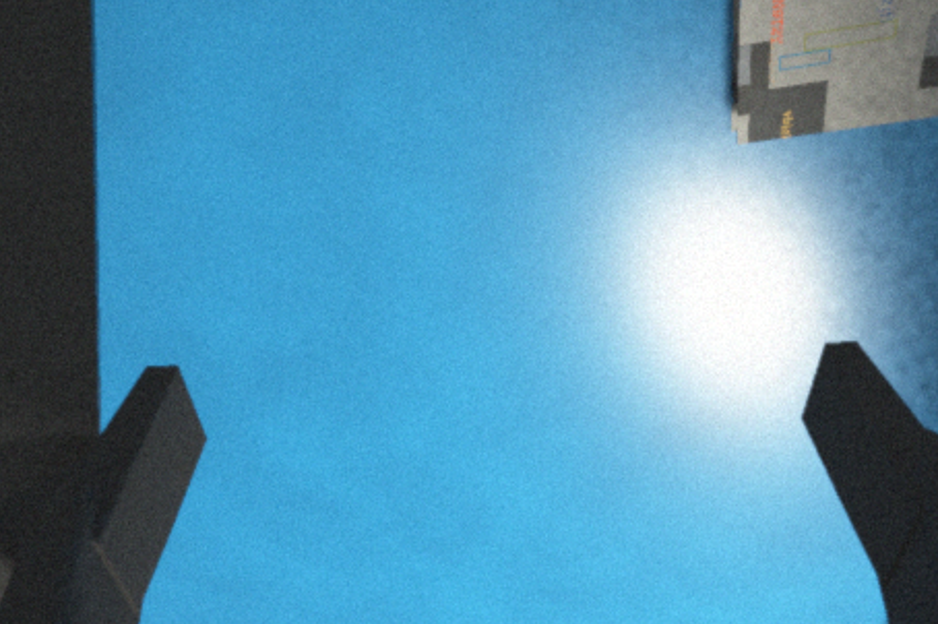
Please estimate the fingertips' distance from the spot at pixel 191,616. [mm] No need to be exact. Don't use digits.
three hundred eighty-seven millimetres
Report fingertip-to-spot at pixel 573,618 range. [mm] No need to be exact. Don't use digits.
three hundred twenty-nine millimetres
